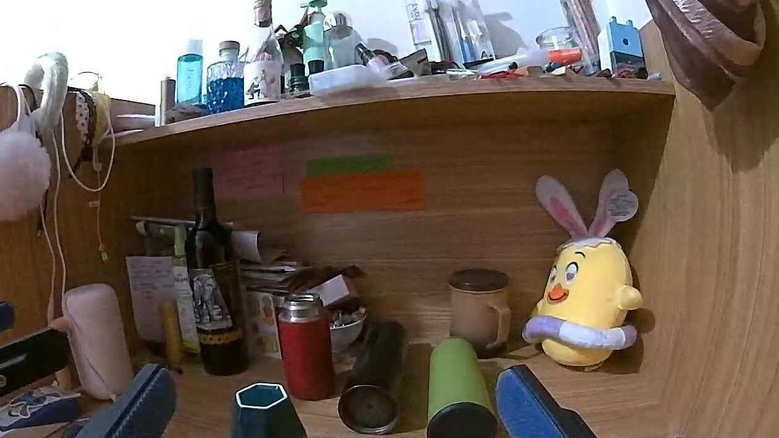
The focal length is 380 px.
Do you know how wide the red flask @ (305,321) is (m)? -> Looks like 0.060 metres.
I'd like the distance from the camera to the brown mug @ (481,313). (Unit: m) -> Depth: 0.502 metres.
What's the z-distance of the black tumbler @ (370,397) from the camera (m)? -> 0.375 metres.
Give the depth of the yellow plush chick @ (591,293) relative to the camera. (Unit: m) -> Close to 0.401 metres.
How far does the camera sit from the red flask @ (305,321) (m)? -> Somewhere near 0.437 metres.
